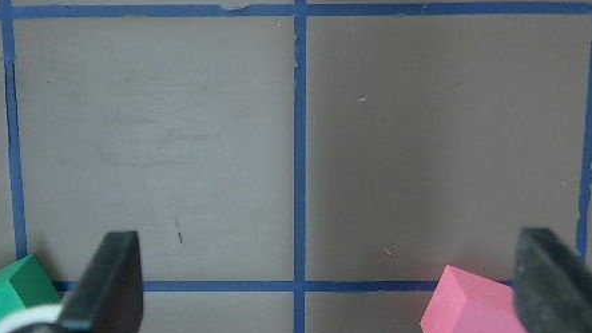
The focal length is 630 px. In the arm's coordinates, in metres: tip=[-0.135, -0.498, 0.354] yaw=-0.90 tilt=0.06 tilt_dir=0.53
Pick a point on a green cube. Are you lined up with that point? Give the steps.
Green cube: pixel (20, 286)
Going straight down, the gripper lands at: (303, 73)
Gap right in the picture ≈ -0.226 m
Gap up in the picture ≈ -0.160 m
Picture right, in the arm's axes = (cos(yaw), sin(yaw)) = (cos(-0.90), sin(-0.90)) = (0.622, -0.783)
Picture up, in the arm's axes = (-sin(yaw), cos(yaw)) = (0.783, 0.622)
Move = gap right × picture right + gap up × picture up = -0.226 × (0.622, -0.783) + (-0.160) × (0.783, 0.622) = (-0.266, 0.077) m
Goal = tip + move = (-0.135, -0.498) + (-0.266, 0.077) = (-0.401, -0.421) m
Distance to move = √((-0.266)² + 0.077²) = 0.277 m
Lined up (within 0.02 m)? 0.277 ≥ 0.02, so no
